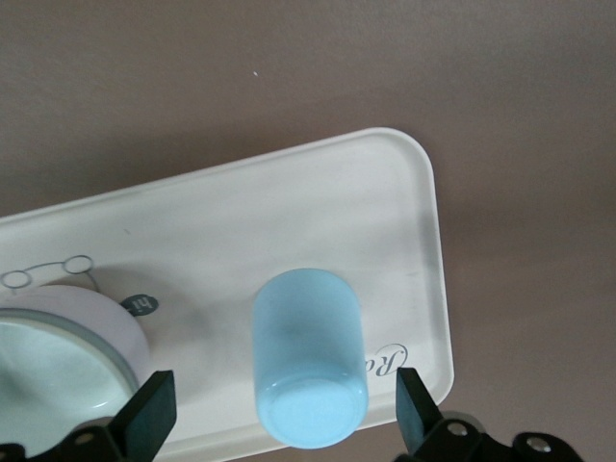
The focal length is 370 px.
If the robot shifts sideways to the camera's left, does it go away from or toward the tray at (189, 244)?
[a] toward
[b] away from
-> [a]
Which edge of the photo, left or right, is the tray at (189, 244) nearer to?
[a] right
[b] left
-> [b]
